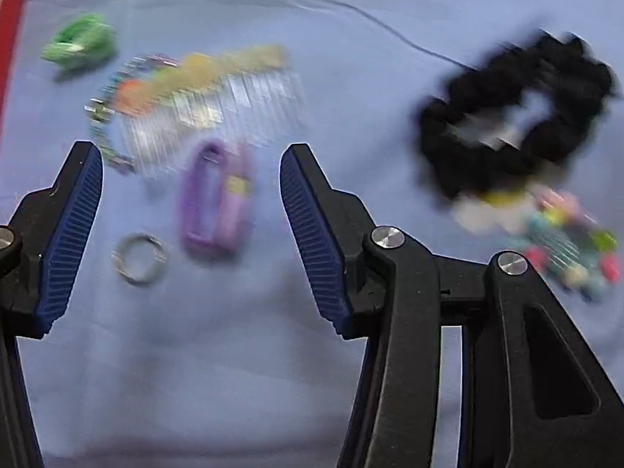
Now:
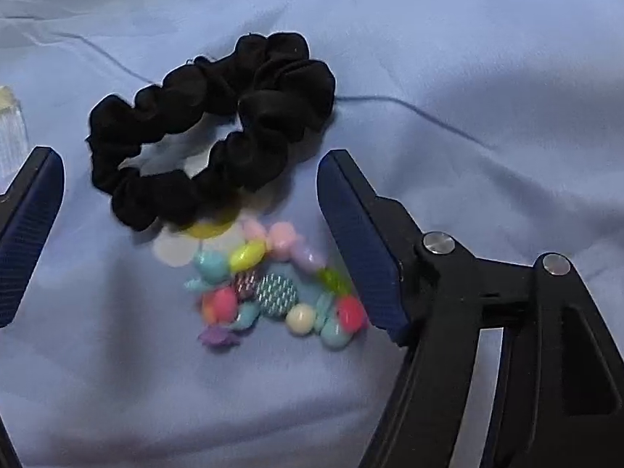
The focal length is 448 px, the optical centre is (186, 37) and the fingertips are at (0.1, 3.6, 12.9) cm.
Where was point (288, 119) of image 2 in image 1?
[589, 107]
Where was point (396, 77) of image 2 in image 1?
out of view
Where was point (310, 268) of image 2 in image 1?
[589, 233]
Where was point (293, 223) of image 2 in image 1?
[576, 196]
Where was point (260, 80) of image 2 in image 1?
[566, 73]
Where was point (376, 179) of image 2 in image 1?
out of view
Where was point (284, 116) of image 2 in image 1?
[588, 105]
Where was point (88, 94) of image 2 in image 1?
[375, 65]
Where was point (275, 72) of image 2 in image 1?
[577, 68]
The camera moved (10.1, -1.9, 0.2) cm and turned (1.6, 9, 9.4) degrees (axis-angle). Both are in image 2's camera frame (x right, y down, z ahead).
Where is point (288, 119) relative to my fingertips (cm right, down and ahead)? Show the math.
Same point in image 1: (589, 107)
Lens distortion: too large to triangulate
Depth by eye ≈ 13.0 cm
Right of the camera = (x - centre x) × depth / focal length = (288 - 186) × 13.0 / 448 = 3.0 cm
Down from the camera = (y - centre y) × depth / focal length = (119 - 37) × 13.0 / 448 = 2.4 cm
From the fingertips = (right, down, depth) - fingertips = (3.0, 2.4, 13.0) - (0.1, 3.6, 12.9) = (2.9, -1.2, 0.1) cm
Between the fingers? maybe
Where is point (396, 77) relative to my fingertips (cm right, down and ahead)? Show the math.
Same point in image 1: out of view, so can't triangulate
Depth by eye ≈ 13.4 cm
Right of the camera ≈ 6.8 cm
Down from the camera ≈ 1.3 cm
From the fingertips = (right, down, depth) - fingertips = (6.8, 1.3, 13.4) - (0.1, 3.6, 12.9) = (6.7, -2.3, 0.5) cm
Between the fingers? no
